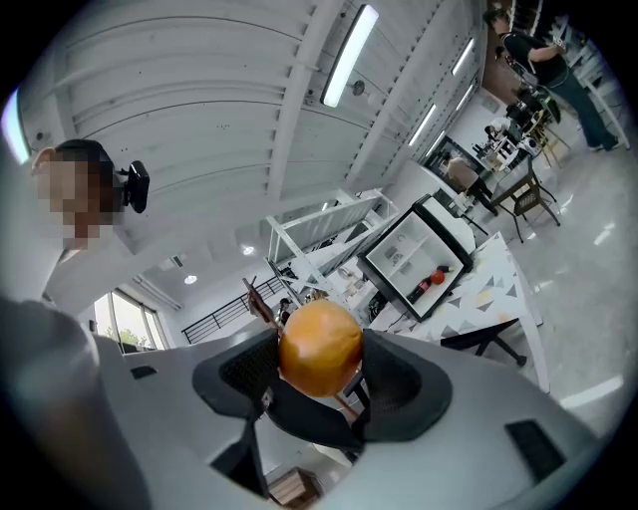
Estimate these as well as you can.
**Estimate the camera's range to the spot at pixel [397, 177]. [m] Digits only.**
4.85

**By what amount is the small black fridge at [419, 257] deeper than the orange at [320, 349]? [m] Digits only.**
0.78

**Between the spot at pixel [329, 125] and the spot at pixel [356, 130], which is at greater depth?**
spot at pixel [356, 130]

**please estimate depth for the spot at pixel [343, 271]
[m] Digits only.**
4.60

**hey which is further back, the spot at pixel [420, 274] or the spot at pixel [371, 337]**
spot at pixel [420, 274]

**How far away does the spot at pixel [256, 268] sit from the point where this was shot? [m] Digits only.**
6.32

**Measure the straight-line distance from the orange at [320, 349] to the small black fridge at [419, 257]. [m] Digits only.**
1.01

**distance from the spot at pixel [329, 125] to the spot at pixel [420, 274]? [m] Digits only.**
2.25

